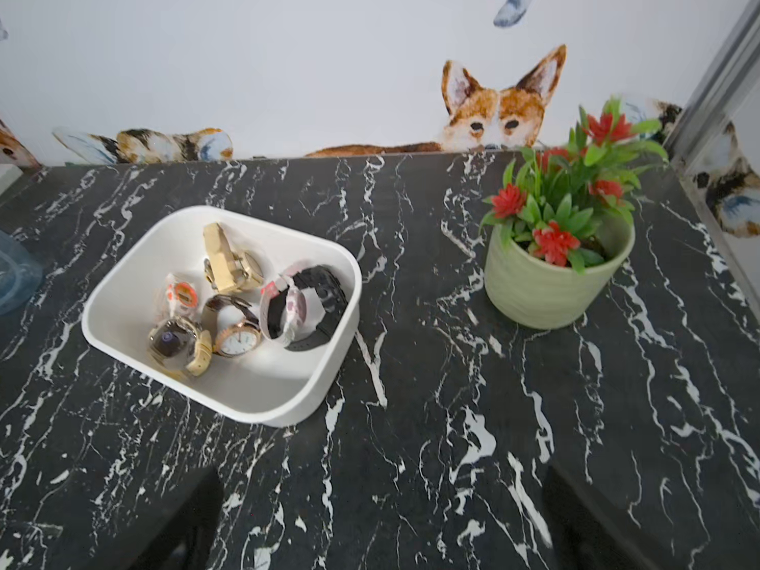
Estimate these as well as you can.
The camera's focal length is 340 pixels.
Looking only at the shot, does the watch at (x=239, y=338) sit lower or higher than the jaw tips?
higher
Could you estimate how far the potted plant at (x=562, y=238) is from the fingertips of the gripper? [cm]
22.0 cm
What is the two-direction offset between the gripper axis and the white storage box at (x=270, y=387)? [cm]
left: 11.3 cm, down: 13.9 cm
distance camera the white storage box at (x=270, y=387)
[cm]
32.8 cm
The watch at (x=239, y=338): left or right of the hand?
left
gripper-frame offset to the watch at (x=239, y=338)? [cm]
left: 14.4 cm, down: 10.3 cm, forward: 21.3 cm
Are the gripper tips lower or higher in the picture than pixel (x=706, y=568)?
higher
